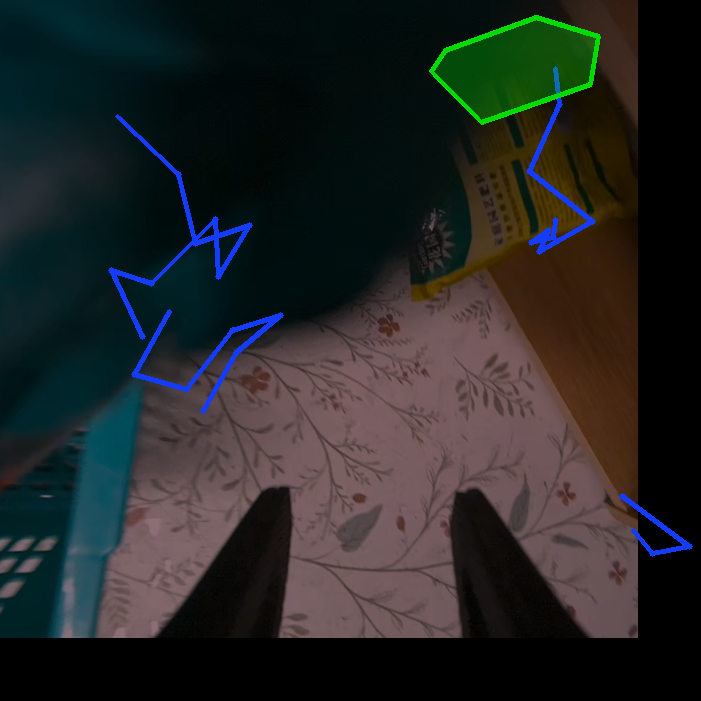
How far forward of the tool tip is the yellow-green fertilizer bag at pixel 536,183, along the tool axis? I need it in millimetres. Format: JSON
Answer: {"estimate_mm": 192}
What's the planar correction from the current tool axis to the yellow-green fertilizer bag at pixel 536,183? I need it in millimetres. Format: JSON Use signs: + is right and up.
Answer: {"right_mm": 97, "up_mm": 22}
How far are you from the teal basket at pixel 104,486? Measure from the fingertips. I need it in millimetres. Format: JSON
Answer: {"estimate_mm": 111}
